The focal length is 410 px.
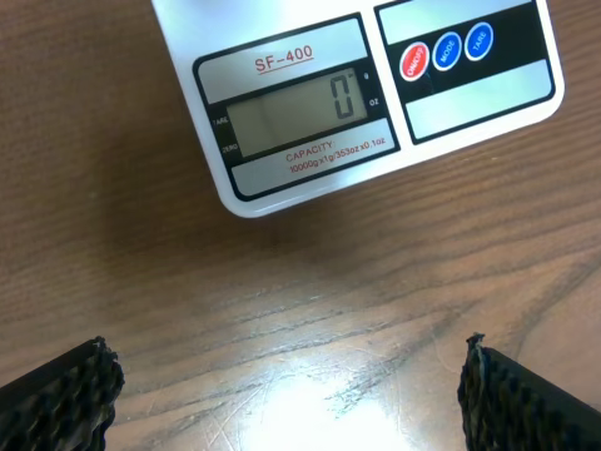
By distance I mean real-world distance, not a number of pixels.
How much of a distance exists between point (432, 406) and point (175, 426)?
10.8 cm

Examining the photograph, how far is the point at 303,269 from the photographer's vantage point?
17.1 cm

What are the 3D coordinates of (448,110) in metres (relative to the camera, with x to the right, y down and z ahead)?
(0.060, -0.046, 0.165)

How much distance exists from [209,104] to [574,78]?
0.167 metres

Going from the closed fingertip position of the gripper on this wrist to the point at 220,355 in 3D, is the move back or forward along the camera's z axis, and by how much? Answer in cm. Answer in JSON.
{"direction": "forward", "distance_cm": 7.0}

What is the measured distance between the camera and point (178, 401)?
16.3 centimetres

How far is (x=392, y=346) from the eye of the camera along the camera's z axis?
0.174 metres

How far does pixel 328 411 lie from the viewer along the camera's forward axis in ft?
0.556

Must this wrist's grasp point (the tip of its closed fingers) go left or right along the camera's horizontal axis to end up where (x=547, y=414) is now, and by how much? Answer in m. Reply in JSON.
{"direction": "right", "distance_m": 0.047}

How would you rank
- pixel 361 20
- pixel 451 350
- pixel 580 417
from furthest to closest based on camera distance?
pixel 451 350 > pixel 361 20 > pixel 580 417

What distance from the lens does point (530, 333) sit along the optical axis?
0.595 feet

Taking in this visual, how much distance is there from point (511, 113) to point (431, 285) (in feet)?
0.259

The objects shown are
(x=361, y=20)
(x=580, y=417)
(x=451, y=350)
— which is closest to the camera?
(x=580, y=417)

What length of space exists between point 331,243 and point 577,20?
157 millimetres

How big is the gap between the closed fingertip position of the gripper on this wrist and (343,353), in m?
0.081

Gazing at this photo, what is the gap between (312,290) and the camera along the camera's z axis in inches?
6.72

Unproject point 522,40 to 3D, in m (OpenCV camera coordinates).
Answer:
(0.091, -0.076, 0.167)

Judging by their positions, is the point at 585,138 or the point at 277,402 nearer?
the point at 277,402

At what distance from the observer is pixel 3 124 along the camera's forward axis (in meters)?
0.159

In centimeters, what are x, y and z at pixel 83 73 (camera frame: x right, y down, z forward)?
(-8.9, -6.2, 16.3)

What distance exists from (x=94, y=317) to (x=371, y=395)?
0.118m

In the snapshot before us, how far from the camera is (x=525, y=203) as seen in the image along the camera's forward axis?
18.4cm

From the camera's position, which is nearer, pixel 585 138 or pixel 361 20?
pixel 361 20

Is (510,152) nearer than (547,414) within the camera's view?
No

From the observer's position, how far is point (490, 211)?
18.1 cm

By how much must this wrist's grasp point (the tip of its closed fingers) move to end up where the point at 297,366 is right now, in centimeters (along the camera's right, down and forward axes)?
(0.1, 2.5, 7.4)
